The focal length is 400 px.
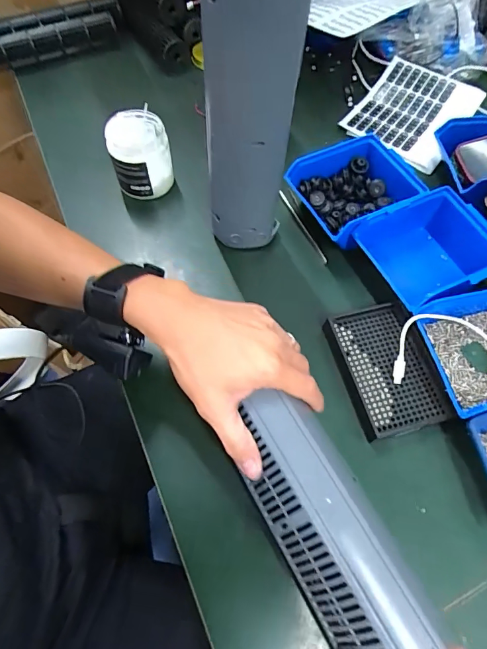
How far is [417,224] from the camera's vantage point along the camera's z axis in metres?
0.518

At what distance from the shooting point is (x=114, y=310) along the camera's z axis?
1.088 ft

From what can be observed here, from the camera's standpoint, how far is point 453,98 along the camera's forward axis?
63.8 cm

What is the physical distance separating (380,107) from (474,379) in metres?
0.475

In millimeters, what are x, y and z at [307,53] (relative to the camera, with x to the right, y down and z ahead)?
(116, -492, 722)

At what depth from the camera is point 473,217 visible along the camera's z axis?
17.94 inches

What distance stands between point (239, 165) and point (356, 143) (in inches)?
6.04

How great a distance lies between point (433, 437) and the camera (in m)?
0.401

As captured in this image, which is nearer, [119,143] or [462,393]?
[462,393]

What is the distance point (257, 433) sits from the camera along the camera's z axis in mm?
326

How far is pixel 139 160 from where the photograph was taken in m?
0.486

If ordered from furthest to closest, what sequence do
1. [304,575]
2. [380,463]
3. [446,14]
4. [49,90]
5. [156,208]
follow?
[49,90], [446,14], [156,208], [380,463], [304,575]

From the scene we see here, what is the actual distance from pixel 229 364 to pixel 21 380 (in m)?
0.499

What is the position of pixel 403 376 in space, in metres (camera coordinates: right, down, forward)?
(0.168, 0.055, 0.418)

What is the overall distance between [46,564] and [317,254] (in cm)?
45.3

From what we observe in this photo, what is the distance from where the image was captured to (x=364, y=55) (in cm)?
67.9

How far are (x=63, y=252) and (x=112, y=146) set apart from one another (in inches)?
8.19

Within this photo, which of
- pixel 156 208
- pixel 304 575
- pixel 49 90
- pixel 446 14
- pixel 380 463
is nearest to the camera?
pixel 304 575

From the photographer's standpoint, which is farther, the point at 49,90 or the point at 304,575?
the point at 49,90

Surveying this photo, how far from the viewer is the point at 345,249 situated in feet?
1.632

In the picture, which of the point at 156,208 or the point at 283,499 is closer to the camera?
the point at 283,499

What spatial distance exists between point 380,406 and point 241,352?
175 mm

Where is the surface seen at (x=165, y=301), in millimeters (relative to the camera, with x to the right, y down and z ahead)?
(-63, -19, 324)
